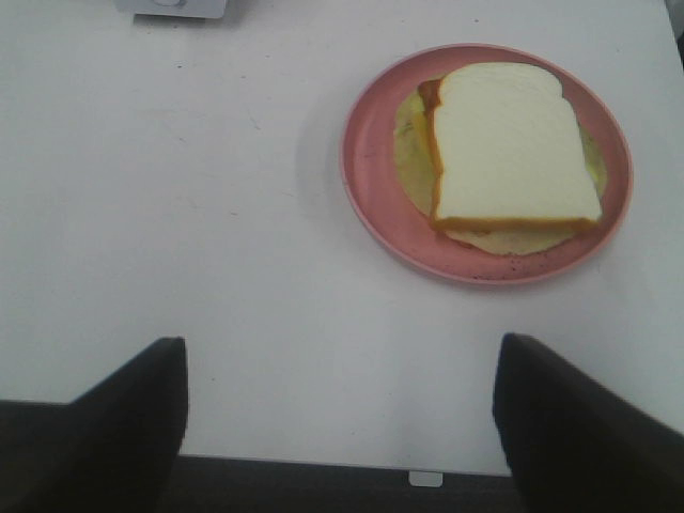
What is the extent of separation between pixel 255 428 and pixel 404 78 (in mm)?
283

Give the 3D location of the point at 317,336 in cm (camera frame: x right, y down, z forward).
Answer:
(-1.6, 6.7, 36.0)

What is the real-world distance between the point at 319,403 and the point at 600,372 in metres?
0.185

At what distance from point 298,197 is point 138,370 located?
1.027 ft

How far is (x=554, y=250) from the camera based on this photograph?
0.379 meters

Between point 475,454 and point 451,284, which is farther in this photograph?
point 451,284

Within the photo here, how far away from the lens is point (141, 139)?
427 millimetres

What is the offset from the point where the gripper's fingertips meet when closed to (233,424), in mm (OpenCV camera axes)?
(-68, 87, 215)

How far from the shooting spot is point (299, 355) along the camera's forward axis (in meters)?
0.354

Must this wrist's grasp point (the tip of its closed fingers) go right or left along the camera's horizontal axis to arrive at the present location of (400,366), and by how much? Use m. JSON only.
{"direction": "right", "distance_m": 0.038}

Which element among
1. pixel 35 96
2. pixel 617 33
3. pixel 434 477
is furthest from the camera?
pixel 617 33

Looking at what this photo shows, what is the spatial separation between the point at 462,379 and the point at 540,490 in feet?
0.838

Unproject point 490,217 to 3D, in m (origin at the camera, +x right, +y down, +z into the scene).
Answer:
(0.096, -0.012, 0.345)

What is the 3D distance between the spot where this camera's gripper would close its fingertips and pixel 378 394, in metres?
0.235

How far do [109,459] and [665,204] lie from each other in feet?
1.428

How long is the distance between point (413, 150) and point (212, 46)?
8.18 inches

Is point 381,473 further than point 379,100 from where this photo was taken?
No

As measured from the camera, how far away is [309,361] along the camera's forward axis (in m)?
0.352

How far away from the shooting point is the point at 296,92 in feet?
1.473

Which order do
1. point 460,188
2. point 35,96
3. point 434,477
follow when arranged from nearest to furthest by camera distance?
point 434,477, point 460,188, point 35,96

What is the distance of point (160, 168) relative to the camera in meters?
0.415

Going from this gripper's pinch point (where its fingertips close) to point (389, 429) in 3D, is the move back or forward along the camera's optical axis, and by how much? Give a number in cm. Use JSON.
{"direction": "forward", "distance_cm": 21.4}

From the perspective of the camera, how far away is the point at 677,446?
2.98 inches

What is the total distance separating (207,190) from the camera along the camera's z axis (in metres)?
0.407

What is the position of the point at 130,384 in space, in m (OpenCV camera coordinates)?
(-0.036, 0.026, 0.093)

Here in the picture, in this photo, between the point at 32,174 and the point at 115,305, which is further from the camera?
the point at 32,174

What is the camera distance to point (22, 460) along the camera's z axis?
71 millimetres
